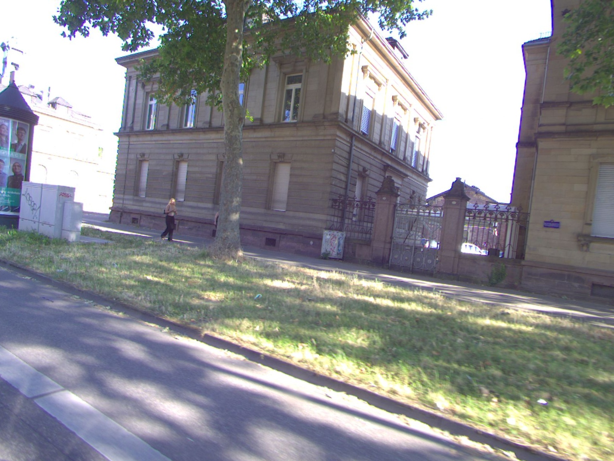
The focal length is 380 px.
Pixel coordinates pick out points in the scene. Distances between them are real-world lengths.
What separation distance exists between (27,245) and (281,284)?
731 centimetres

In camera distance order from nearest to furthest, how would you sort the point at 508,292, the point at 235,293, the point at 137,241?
the point at 235,293 < the point at 508,292 < the point at 137,241

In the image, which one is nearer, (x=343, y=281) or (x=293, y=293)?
(x=293, y=293)

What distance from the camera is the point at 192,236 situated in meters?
19.9

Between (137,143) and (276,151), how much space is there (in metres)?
10.8

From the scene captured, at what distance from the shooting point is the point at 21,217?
13.4 meters

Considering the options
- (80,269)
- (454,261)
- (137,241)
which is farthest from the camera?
(137,241)

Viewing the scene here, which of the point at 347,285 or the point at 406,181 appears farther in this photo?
the point at 406,181

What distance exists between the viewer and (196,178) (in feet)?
66.4

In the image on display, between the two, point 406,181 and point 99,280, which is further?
point 406,181

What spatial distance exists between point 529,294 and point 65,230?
46.5ft

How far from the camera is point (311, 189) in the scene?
16.1 meters

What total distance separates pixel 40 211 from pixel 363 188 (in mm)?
12774

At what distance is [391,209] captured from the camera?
556 inches

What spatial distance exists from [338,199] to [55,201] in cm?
991

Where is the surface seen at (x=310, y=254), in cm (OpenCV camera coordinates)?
(17, 98, 1579)

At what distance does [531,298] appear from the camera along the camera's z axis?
33.2 ft

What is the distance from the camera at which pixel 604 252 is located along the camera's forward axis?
407 inches

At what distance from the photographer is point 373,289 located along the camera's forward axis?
849 cm

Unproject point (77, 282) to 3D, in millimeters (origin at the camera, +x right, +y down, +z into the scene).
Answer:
(-4059, 901, 6912)

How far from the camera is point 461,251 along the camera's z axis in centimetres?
1280

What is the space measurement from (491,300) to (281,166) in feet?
36.3

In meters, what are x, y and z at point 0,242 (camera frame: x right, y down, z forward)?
(-8.21, 0.31, 10.62)
